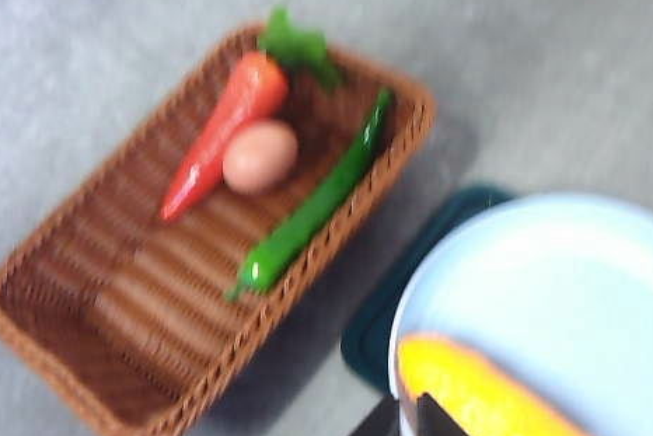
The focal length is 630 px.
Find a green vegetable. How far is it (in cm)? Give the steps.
Location: (299, 48)
Edge pixels: (291, 69), (316, 31)
Size in the image = sqrt((316 - 291)^2 + (69 - 31)^2) = 45 px
Physical size: about 3.5 cm
Depth = focal length * physical size / size in the image = 630 * 3.5 / 45 = 49.0 cm
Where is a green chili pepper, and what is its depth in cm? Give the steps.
Location: (276, 251)
Edge pixels: (246, 289), (382, 121)
Size in the image = sqrt((382 - 246)^2 + (289 - 121)^2) = 216 px
Physical size: about 15.0 cm
Depth = focal length * physical size / size in the image = 630 * 15.0 / 216 = 43.8 cm
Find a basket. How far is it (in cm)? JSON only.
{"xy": [108, 303], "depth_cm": 47.0}
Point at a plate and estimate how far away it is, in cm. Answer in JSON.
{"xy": [582, 290], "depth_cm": 40.0}
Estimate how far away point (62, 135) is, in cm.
58.2
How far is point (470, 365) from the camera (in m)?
0.351
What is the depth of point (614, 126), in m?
0.467
